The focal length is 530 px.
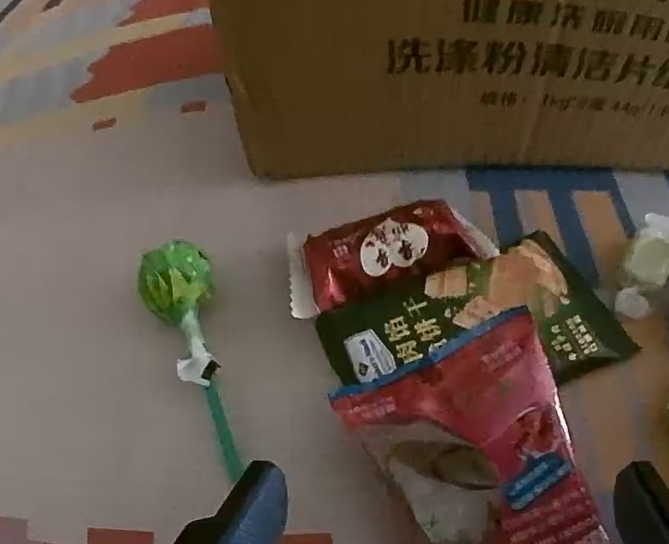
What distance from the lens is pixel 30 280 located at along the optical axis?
0.194 m

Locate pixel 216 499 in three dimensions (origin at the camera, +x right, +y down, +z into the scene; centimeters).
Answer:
(-3.6, 6.3, 13.7)

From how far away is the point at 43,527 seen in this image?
137 millimetres

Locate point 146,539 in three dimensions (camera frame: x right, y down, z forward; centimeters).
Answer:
(-5.9, 7.4, 13.2)

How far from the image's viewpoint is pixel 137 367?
0.165m

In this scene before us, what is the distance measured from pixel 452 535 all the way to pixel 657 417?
76 mm

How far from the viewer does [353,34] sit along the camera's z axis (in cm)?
14.4

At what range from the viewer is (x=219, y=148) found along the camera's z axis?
0.719 feet

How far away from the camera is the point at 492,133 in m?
0.175

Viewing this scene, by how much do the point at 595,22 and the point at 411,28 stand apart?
5.5 cm

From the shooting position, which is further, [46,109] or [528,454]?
[46,109]

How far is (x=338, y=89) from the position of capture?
0.162m

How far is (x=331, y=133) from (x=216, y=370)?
0.285 ft

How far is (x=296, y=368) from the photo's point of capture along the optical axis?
0.515ft

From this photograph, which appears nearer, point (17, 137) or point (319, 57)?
point (319, 57)

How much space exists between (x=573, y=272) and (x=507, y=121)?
0.187ft

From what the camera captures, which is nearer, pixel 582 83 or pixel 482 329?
pixel 482 329
